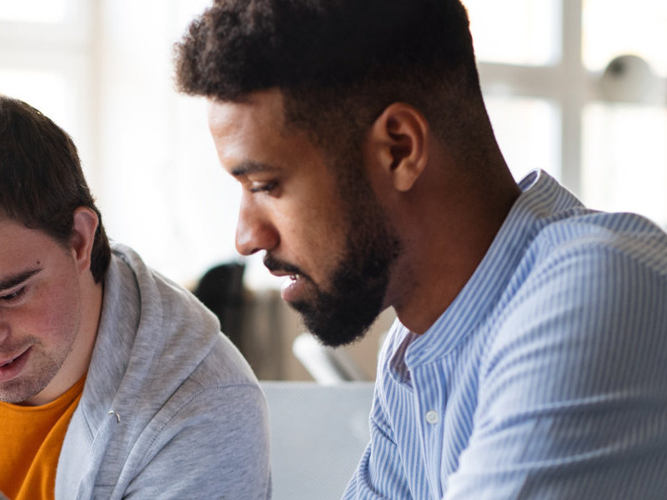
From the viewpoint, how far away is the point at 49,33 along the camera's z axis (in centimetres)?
382

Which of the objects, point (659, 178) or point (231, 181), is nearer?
point (231, 181)

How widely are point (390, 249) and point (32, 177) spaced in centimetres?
44

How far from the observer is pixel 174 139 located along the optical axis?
3.62 m

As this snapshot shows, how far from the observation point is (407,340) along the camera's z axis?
1.01 meters

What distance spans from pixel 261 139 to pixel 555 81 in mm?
3751

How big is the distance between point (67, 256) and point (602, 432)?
0.66 metres

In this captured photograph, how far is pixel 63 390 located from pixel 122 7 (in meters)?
2.69

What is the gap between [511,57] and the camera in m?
4.40

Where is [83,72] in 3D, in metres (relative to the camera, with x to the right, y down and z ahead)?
(-0.82, -0.58, 3.93)

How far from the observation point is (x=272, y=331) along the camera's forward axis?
3822mm

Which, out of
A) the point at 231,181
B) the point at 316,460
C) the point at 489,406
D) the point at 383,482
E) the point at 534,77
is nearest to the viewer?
the point at 489,406

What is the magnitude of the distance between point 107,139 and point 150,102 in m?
0.33

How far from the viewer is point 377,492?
1.10 meters

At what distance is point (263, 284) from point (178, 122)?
21.8 inches

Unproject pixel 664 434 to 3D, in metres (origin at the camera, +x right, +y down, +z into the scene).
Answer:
(0.18, 0.10, 0.70)

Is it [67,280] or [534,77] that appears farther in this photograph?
[534,77]

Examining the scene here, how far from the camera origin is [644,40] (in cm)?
488

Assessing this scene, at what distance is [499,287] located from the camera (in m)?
0.84

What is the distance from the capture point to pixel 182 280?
3360 millimetres

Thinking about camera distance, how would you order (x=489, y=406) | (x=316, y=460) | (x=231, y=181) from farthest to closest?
(x=231, y=181)
(x=316, y=460)
(x=489, y=406)

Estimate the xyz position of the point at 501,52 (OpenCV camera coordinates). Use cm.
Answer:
(59, -69, 436)
